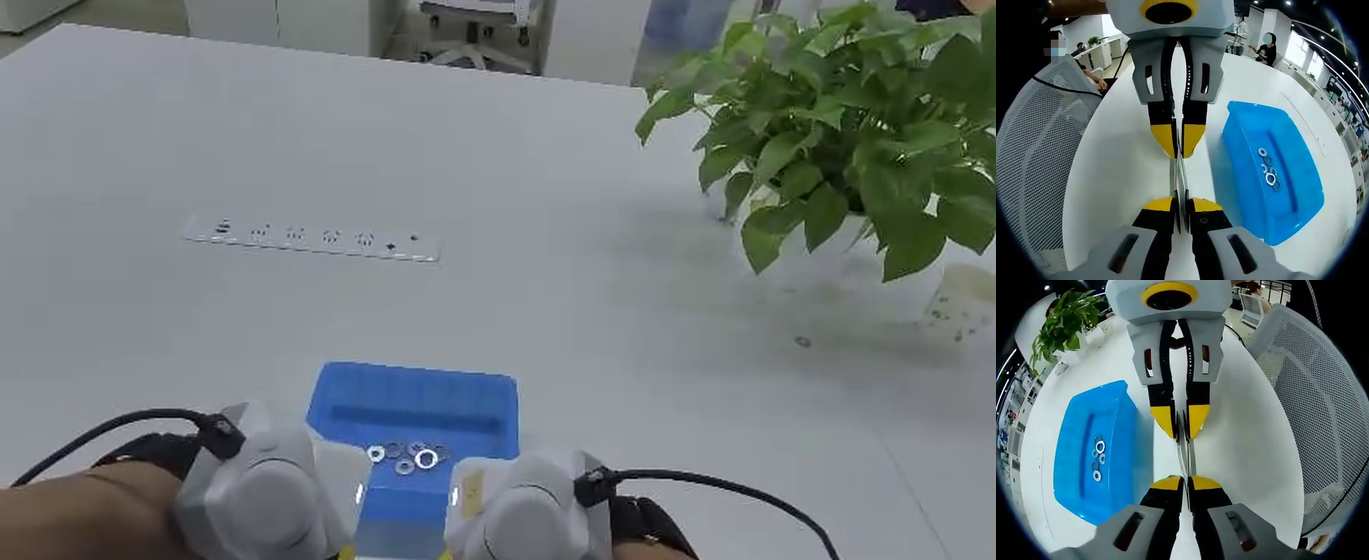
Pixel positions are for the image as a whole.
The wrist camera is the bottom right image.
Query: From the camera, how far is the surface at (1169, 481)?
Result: 9.7 cm
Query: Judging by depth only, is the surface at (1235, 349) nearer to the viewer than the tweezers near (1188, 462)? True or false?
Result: False
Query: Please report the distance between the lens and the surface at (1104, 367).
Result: 25.2 cm
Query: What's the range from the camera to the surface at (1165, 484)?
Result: 9.1 cm
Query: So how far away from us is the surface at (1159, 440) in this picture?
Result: 15.1 cm
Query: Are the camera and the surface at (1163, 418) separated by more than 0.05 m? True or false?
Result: True
